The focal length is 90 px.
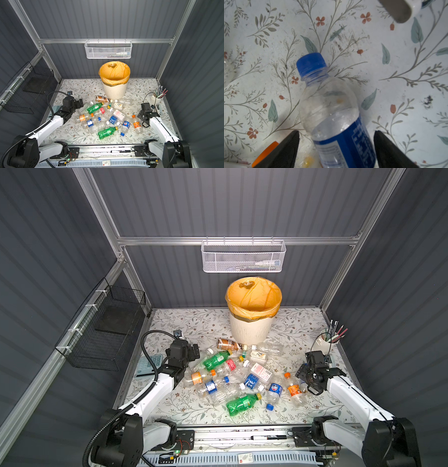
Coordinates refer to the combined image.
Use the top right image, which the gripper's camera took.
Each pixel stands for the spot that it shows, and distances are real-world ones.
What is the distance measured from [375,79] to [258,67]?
0.572 ft

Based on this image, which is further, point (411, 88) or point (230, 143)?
point (230, 143)

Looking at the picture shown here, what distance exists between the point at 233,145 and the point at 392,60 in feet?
0.91

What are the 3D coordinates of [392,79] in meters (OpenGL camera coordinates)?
(0.074, 0.006, -0.124)

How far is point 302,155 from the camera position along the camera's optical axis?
14.6 centimetres

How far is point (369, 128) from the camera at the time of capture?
0.13 metres

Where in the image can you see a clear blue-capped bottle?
(331, 104)

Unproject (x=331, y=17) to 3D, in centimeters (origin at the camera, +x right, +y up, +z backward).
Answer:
(-0.6, 8.6, -12.8)

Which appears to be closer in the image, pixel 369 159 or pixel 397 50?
pixel 369 159

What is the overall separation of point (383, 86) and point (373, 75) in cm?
2.0

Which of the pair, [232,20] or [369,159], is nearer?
[369,159]

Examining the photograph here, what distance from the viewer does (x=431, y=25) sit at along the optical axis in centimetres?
11.5

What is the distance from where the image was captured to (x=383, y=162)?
80mm

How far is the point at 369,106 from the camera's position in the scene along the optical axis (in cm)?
13.0

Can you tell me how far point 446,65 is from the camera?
11.6 centimetres

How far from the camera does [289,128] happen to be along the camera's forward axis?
0.15m

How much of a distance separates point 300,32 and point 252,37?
7.8cm

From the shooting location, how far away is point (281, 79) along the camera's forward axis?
143mm
